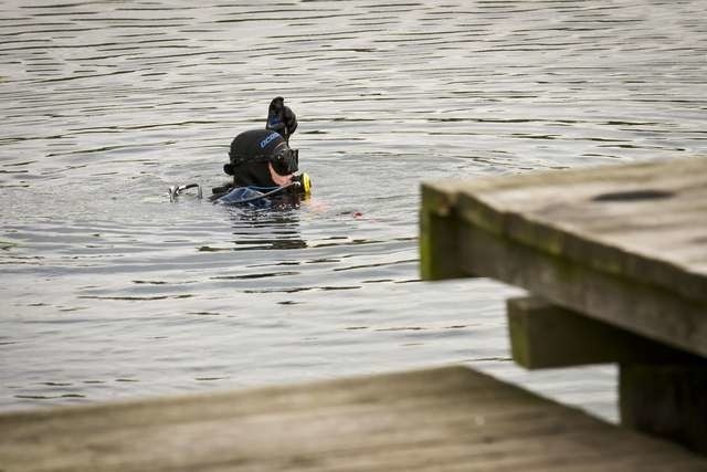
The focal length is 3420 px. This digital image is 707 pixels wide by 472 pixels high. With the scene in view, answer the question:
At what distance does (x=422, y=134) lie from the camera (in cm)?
3247

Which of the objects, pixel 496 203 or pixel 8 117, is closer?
pixel 496 203

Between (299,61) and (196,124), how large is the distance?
28.5 ft

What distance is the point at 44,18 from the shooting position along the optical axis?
177 feet

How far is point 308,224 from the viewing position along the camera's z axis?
80.5ft

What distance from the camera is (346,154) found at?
30437 mm

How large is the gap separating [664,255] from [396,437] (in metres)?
1.18

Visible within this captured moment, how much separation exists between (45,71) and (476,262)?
115ft

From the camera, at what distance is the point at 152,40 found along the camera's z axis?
1933 inches

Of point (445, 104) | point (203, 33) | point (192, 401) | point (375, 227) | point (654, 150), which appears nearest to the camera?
point (192, 401)

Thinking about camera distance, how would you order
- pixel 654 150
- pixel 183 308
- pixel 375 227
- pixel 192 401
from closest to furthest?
pixel 192 401
pixel 183 308
pixel 375 227
pixel 654 150

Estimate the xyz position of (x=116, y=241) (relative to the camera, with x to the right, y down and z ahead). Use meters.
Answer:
(-1.65, 0.04, 23.80)

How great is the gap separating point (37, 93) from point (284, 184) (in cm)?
1452

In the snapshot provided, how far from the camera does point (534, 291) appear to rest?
824 cm

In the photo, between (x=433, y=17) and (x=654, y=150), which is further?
(x=433, y=17)

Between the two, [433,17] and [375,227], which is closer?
[375,227]

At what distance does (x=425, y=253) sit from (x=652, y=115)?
80.8ft

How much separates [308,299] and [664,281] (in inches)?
498

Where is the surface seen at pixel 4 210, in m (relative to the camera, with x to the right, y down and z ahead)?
(-2.66, -0.19, 26.06)

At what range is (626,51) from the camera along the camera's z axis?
1679 inches

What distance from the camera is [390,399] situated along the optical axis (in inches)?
344

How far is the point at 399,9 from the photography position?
5391 cm

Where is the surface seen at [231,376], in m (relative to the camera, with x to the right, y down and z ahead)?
(-0.58, 0.67, 16.20)
